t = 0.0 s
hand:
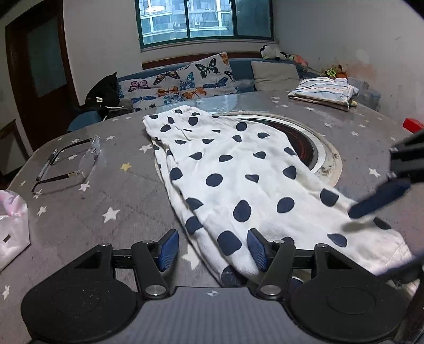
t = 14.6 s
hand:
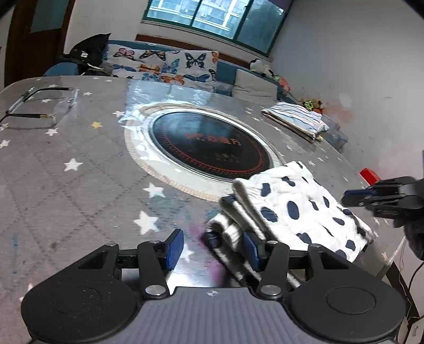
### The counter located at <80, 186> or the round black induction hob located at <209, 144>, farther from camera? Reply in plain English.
From the camera's viewpoint, the farther of the counter located at <80, 186> and the round black induction hob located at <209, 144> is the round black induction hob.

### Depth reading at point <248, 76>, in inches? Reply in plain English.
Measured from the camera, point <248, 76> is 79.4 in away.

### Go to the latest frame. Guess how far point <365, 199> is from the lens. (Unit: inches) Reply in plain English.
From the lens, point <365, 199> is about 10.2 in away.

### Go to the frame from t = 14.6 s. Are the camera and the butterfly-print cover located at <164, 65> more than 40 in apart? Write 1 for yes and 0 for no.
1

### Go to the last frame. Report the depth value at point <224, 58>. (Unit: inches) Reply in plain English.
The image puts point <224, 58> at a depth of 88.5 in.

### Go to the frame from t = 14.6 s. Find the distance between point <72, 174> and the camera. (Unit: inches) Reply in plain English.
Point <72, 174> appears at a camera distance of 7.2 in.

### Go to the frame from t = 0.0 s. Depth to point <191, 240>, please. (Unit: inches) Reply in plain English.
The image puts point <191, 240> at a depth of 7.1 in.

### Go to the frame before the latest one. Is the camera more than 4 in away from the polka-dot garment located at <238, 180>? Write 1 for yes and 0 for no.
1

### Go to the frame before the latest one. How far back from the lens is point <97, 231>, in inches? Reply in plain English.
The depth at point <97, 231> is 7.8 in.

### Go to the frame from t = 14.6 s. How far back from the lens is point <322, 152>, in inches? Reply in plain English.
The depth at point <322, 152> is 22.5 in.

